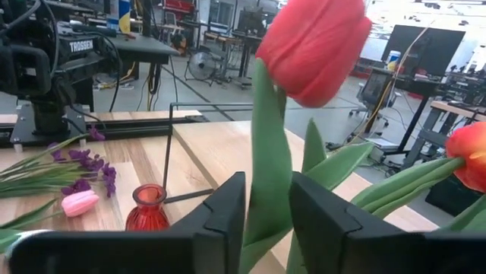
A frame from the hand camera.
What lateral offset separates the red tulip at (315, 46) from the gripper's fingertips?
0.014 m to the right
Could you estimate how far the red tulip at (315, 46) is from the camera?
0.084 m
